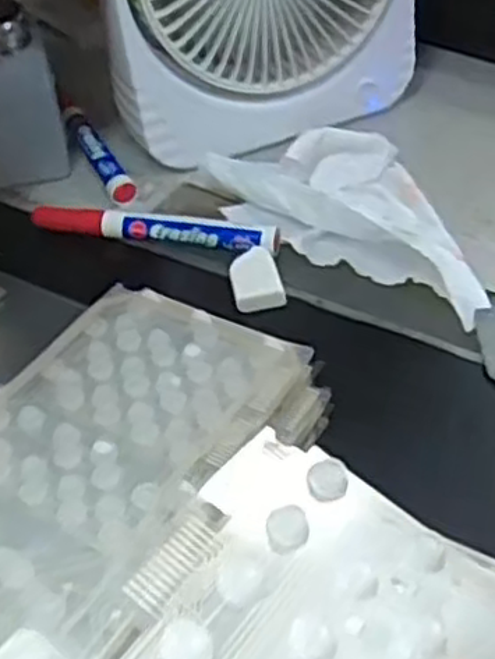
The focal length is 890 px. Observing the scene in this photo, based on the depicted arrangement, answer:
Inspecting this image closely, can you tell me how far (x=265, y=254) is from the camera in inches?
18.82

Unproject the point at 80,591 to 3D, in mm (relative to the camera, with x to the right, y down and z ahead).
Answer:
(-57, 89, 316)

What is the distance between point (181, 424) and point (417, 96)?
0.35 meters

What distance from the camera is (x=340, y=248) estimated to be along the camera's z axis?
487mm

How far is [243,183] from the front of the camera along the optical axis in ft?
1.70

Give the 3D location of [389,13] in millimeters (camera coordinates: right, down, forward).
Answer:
(91, -204, 560)

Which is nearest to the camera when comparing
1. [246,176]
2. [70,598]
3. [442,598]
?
[442,598]

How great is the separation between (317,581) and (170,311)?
0.764ft

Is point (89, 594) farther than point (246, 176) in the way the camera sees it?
No

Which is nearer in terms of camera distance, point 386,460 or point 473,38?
point 386,460

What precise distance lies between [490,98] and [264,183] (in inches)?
7.87

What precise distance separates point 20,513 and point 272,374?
11.5cm

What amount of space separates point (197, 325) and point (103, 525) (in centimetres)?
10.9

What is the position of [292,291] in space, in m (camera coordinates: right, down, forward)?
(0.024, -0.020, 0.469)

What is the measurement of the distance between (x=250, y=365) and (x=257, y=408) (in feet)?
0.08

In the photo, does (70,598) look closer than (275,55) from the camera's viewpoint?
Yes

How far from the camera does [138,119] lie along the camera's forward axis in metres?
0.53

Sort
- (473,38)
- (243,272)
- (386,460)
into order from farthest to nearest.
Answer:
(473,38) → (243,272) → (386,460)

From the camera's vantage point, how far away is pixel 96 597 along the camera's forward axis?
1.030 ft

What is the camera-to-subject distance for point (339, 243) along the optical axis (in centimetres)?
48.9

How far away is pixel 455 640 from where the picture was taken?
19.9 cm

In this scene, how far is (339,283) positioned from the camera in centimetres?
47.3

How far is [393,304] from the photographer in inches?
18.02
